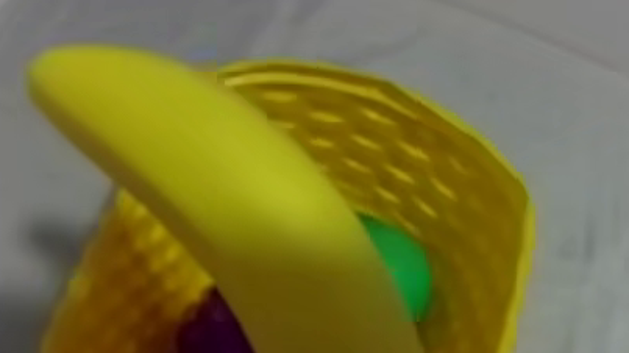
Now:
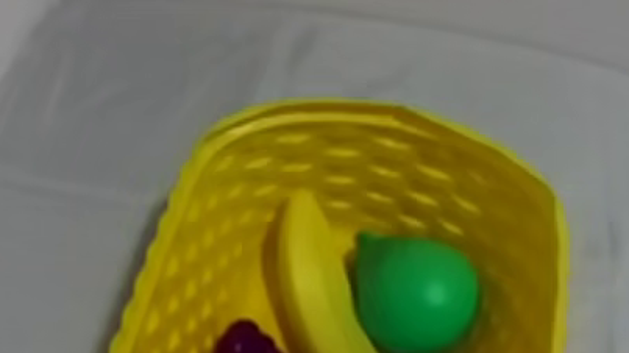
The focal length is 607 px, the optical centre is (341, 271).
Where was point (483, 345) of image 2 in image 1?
[436, 331]
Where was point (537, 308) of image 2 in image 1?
[494, 303]
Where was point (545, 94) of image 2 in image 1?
[545, 87]
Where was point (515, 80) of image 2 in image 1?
[518, 69]
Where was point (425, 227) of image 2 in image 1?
[399, 202]
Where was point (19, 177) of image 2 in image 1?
[9, 101]
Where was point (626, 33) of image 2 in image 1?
out of view
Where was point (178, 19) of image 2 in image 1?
out of view
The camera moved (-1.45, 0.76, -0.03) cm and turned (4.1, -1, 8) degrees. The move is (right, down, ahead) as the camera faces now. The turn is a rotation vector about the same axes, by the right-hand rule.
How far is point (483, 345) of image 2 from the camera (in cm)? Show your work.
In image 1: (436, 331)
Lens distortion: small
With the camera's turn undone = (436, 331) rotated by (-4.1, 1, -8) degrees = (458, 361)
Disparity in x = 458 - 483 = -25 px
Pixels from centre = 458 - 341 = 117 px
Depth = (focal length * move right - pixels from centre * move ahead) / disparity = (607 * (-1.45) - 117 * (-0.03)) / (-25) = (-880.15 - (-3.51)) / (-25) = -876.64 / (-25) = 35.1 cm
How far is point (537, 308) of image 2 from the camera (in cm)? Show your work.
In image 1: (494, 303)
Lens distortion: too large to triangulate
Depth by eye ≈ 30.3 cm
